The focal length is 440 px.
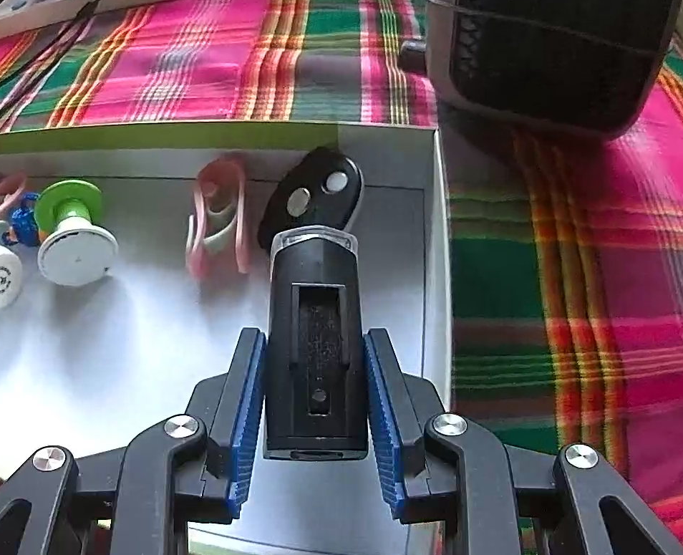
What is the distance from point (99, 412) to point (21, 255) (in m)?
0.094

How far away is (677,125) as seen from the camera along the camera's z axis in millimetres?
210

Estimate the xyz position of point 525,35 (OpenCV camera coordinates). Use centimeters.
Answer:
(7.9, -9.7, 15.2)

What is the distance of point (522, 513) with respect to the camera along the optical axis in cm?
7.1

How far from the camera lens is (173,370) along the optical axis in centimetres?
14.8

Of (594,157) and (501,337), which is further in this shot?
(594,157)

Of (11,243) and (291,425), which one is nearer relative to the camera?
(291,425)

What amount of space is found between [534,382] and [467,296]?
0.136 ft

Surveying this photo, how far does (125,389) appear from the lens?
0.144 m

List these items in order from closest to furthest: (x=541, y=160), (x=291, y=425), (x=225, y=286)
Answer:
(x=291, y=425) < (x=225, y=286) < (x=541, y=160)

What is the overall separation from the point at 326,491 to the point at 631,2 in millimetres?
212

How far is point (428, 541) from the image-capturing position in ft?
0.307

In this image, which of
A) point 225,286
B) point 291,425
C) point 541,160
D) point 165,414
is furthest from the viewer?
point 541,160

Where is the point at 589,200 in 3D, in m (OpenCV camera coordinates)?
(0.117, -0.033, 0.181)

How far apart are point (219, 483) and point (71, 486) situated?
27 millimetres

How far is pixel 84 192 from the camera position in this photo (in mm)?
158

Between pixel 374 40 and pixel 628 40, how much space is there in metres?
0.158

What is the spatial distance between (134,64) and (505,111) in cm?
23.0

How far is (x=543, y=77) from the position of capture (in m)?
0.165

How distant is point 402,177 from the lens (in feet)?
0.577

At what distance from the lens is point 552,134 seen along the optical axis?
0.653ft

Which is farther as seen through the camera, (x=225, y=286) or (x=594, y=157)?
(x=594, y=157)

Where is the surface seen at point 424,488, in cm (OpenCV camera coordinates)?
(1.5, 3.8, 7.2)
